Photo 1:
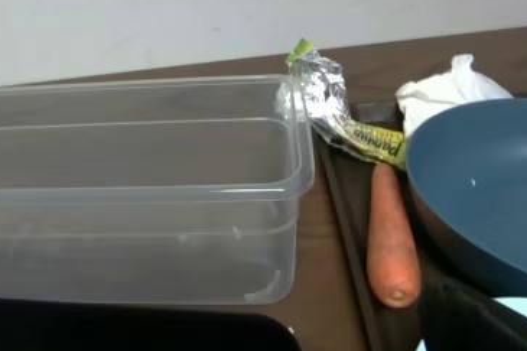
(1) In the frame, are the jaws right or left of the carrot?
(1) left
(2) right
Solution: (1)
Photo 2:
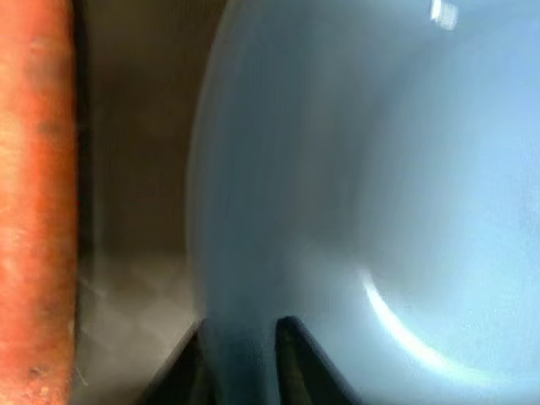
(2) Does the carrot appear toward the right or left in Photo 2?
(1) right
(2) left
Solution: (2)
